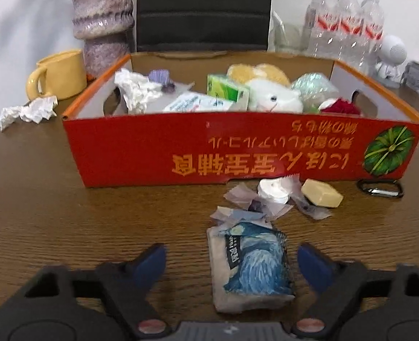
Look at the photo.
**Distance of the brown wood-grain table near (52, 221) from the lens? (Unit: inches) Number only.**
8.1

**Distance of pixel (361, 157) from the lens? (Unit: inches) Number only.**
8.7

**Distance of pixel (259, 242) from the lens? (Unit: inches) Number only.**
6.3

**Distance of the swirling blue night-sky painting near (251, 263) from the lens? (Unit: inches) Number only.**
5.7

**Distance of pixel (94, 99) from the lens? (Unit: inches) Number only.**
9.9

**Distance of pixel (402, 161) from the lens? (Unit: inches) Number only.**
8.9

